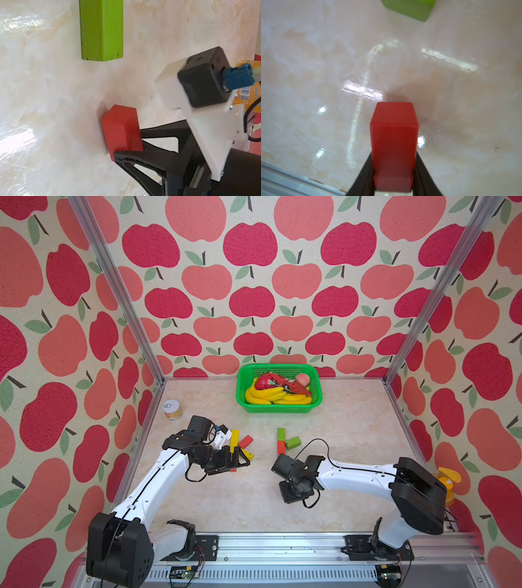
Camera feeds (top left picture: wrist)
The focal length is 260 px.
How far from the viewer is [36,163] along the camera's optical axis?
0.228 meters

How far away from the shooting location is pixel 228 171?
0.253 metres

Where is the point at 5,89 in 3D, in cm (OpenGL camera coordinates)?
(-10.1, 0.6, -19.3)

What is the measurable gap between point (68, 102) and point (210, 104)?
0.411ft

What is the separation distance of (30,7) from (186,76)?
0.430ft

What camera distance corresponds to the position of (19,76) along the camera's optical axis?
202 millimetres

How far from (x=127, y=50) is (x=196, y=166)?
0.139m

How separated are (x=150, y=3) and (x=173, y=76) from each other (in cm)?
15.8

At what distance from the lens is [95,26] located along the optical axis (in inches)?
9.39

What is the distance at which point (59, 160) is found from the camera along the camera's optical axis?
251 millimetres

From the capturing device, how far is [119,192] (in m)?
0.343

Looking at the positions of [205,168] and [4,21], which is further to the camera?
[205,168]

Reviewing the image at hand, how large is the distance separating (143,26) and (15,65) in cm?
17.7

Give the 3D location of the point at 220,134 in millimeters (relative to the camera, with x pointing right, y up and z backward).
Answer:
(69, -28, -230)

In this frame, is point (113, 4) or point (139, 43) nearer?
point (113, 4)

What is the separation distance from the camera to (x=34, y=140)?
0.223 m

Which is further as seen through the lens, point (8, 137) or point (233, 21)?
point (233, 21)

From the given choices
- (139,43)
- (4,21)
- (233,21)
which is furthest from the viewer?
(233,21)

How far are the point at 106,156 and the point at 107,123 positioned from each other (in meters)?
0.052

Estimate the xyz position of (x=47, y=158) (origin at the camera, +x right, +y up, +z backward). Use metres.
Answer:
(-0.081, -0.054, -0.238)

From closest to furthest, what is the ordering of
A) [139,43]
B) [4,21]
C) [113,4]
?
1. [4,21]
2. [113,4]
3. [139,43]

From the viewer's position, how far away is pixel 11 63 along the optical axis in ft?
0.640

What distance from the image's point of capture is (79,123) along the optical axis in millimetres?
266
